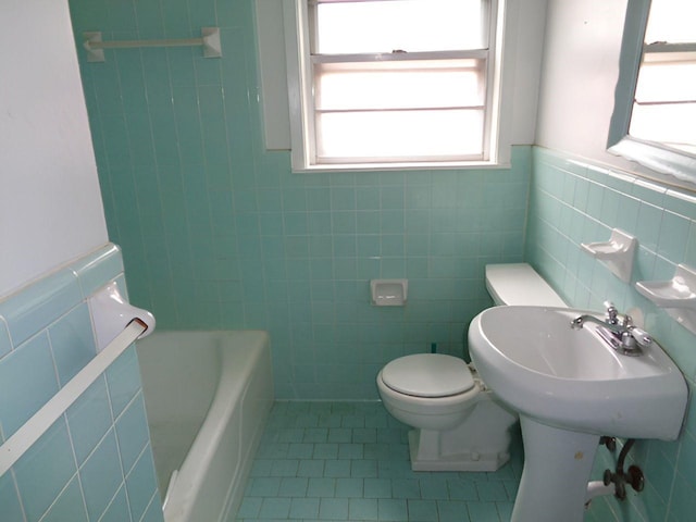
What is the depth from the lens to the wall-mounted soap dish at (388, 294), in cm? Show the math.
Edges: (370, 292), (407, 292)
True span across the view: about 17.4 cm
Span in pixels = 407 - 370 = 37 px
Focal length: about 520 px
Distance from the camera = focal length * true span / span in pixels = 520 * 17.4 / 37 = 244.5 cm
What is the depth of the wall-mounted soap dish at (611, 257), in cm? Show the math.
Edges: (580, 243), (629, 283)
True span across the view: about 16.7 cm
Span in pixels = sqrt((629 - 580)^2 + (283 - 243)^2) = 63 px
Distance from the camera = focal length * true span / span in pixels = 520 * 16.7 / 63 = 137.8 cm
